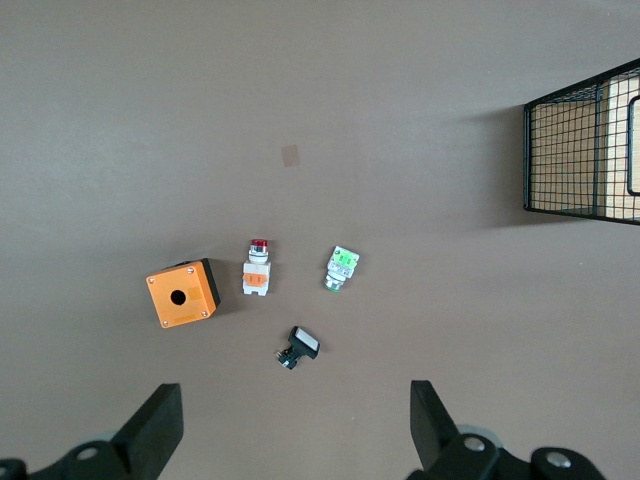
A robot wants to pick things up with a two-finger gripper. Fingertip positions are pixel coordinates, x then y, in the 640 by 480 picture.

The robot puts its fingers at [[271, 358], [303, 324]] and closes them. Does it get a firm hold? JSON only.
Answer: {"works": true}

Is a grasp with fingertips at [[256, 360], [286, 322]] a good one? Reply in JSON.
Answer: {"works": false, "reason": "misses"}

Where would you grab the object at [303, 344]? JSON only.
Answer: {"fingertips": [[283, 329], [321, 355]]}

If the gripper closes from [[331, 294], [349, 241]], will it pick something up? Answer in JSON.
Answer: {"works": true}

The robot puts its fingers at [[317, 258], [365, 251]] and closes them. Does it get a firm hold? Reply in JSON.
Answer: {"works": true}

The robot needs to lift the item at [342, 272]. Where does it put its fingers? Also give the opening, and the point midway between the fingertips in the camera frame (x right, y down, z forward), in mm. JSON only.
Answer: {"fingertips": [[322, 260], [356, 274]], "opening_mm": 56, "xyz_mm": [25, 36, 593]}

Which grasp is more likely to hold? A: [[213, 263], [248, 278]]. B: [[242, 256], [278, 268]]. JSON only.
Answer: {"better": "B", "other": "finger_hits_object"}

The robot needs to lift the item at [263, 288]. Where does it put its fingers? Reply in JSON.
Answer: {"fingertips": [[240, 264], [277, 267]]}

